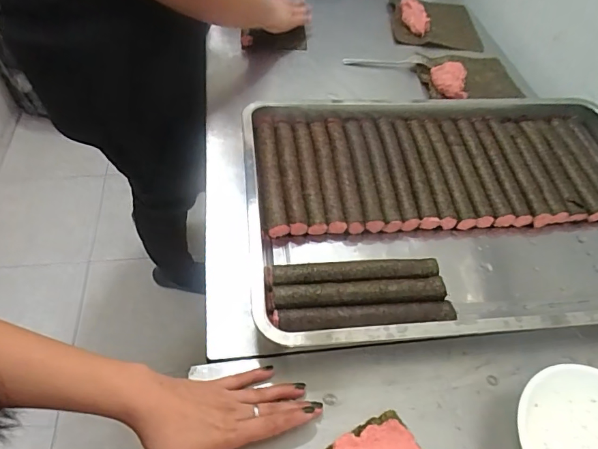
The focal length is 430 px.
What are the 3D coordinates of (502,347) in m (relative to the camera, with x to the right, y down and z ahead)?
(0.229, 0.139, 0.482)

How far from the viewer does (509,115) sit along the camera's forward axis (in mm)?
687

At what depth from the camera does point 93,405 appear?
33.9 cm

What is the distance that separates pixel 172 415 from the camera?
1.155ft

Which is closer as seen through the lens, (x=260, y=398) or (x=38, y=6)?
(x=260, y=398)

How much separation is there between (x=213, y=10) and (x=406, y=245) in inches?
17.74

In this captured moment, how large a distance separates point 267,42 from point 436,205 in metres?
0.44

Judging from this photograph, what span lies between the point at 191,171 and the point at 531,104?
637 millimetres

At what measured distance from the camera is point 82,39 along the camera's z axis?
0.66 meters

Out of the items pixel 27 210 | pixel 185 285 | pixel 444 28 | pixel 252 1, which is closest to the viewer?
pixel 252 1

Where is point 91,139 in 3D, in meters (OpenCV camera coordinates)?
(-0.407, -0.167, 0.841)

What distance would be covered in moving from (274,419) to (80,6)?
2.025 feet

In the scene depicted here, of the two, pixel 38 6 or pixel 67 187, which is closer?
pixel 38 6

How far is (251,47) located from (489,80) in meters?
0.44

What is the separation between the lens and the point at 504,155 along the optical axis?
63.0cm

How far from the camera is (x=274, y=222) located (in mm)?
529

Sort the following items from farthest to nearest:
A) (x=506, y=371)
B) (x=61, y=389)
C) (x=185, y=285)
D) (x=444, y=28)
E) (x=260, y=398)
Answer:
(x=185, y=285) > (x=444, y=28) > (x=506, y=371) > (x=260, y=398) > (x=61, y=389)

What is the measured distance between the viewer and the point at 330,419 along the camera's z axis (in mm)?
416

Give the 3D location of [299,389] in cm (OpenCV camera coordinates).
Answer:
(0.0, 16.3, 42.5)

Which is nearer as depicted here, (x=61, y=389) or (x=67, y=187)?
(x=61, y=389)

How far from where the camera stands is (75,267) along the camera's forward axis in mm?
1372

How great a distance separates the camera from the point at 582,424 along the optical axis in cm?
41.8

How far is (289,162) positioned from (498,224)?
293 mm
